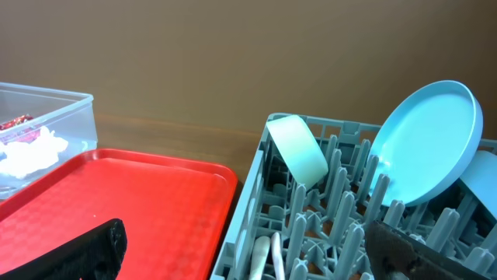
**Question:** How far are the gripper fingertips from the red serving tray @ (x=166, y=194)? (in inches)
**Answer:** ~12.9 in

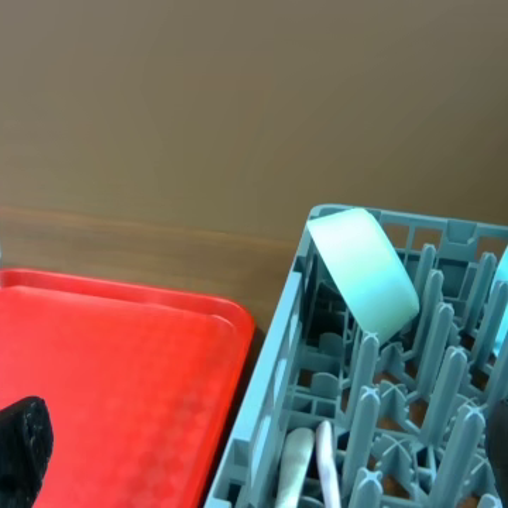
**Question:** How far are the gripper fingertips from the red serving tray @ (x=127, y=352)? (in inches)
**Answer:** ~12.9 in

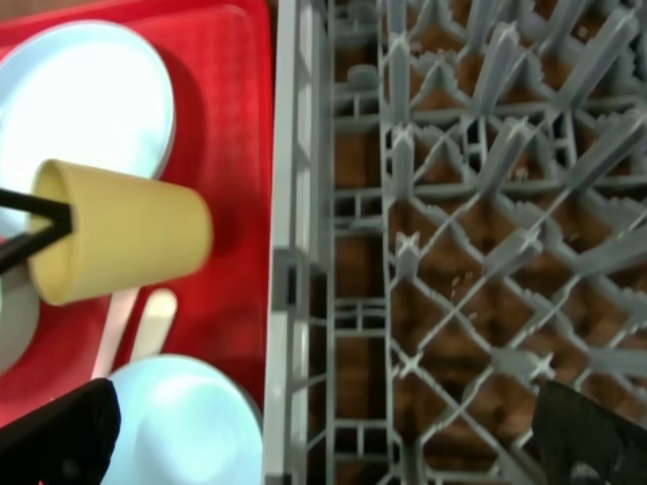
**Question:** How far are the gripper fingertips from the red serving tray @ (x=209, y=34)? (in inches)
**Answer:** ~13.2 in

